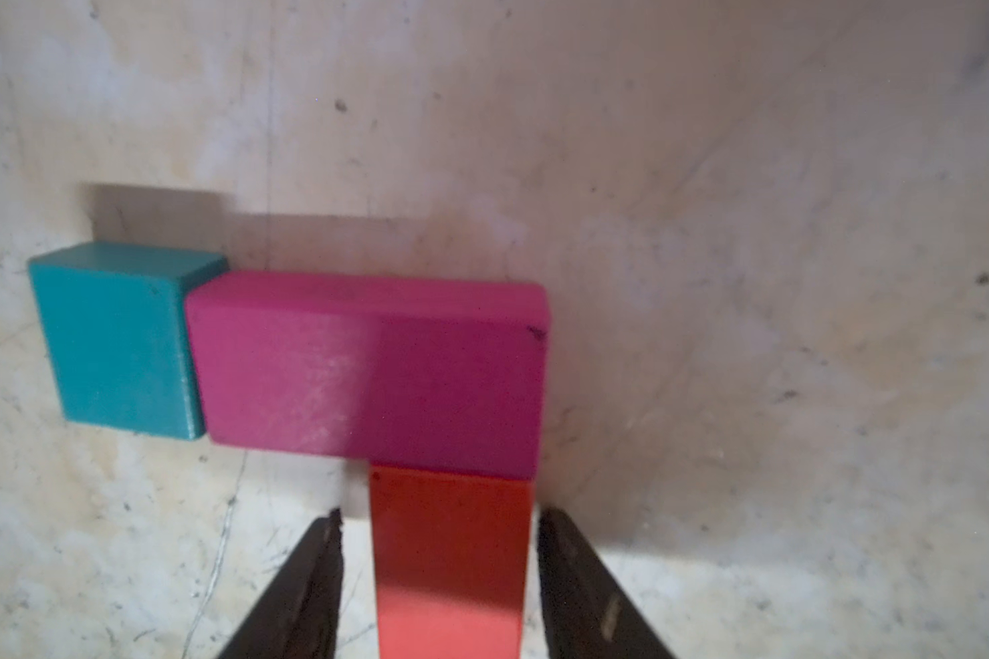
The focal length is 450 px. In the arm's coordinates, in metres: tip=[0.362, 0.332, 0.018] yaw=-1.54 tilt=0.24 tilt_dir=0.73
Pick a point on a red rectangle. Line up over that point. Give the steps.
Red rectangle: at (447, 583)
Where the gripper would land: (433, 555)
Error right in the picture ≈ 0.003 m
Error up in the picture ≈ 0.002 m
Picture right, in the arm's axes = (cos(yaw), sin(yaw)) = (cos(-1.54), sin(-1.54)) = (0.031, -1.000)
Picture up, in the arm's axes = (-sin(yaw), cos(yaw)) = (1.000, 0.031)
Move = error right · picture right + error up · picture up = 0.003 · (0.031, -1.000) + 0.002 · (1.000, 0.031) = (0.002, -0.003) m
Target = tip + move = (0.362, 0.332) + (0.002, -0.003) = (0.364, 0.329) m
Length of the move = √(0.002² + (-0.003)²) = 0.004 m
Lined up already (within 0.02 m)? 0.004 < 0.02, so yes
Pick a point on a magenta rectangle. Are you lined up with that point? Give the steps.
Magenta rectangle: at (372, 374)
Where the gripper would land: (433, 555)
Error right in the picture ≈ -0.010 m
Error up in the picture ≈ 0.042 m
Picture right, in the arm's axes = (cos(yaw), sin(yaw)) = (cos(-1.54), sin(-1.54)) = (0.031, -1.000)
Picture up, in the arm's axes = (-sin(yaw), cos(yaw)) = (1.000, 0.031)
Move = error right · picture right + error up · picture up = -0.010 · (0.031, -1.000) + 0.042 · (1.000, 0.031) = (0.042, 0.011) m
Target = tip + move = (0.362, 0.332) + (0.042, 0.011) = (0.404, 0.343) m
Length of the move = √(0.042² + 0.011²) = 0.043 m
Lined up (within 0.02 m)? 0.043 ≥ 0.02, so no
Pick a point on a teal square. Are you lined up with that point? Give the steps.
Teal square: at (122, 342)
Where the gripper would land: (433, 555)
Error right in the picture ≈ -0.057 m
Error up in the picture ≈ 0.045 m
Picture right, in the arm's axes = (cos(yaw), sin(yaw)) = (cos(-1.54), sin(-1.54)) = (0.031, -1.000)
Picture up, in the arm's axes = (-sin(yaw), cos(yaw)) = (1.000, 0.031)
Move = error right · picture right + error up · picture up = -0.057 · (0.031, -1.000) + 0.045 · (1.000, 0.031) = (0.043, 0.058) m
Target = tip + move = (0.362, 0.332) + (0.043, 0.058) = (0.405, 0.390) m
Length of the move = √(0.043² + 0.058²) = 0.072 m
Lined up (within 0.02 m)? 0.072 ≥ 0.02, so no
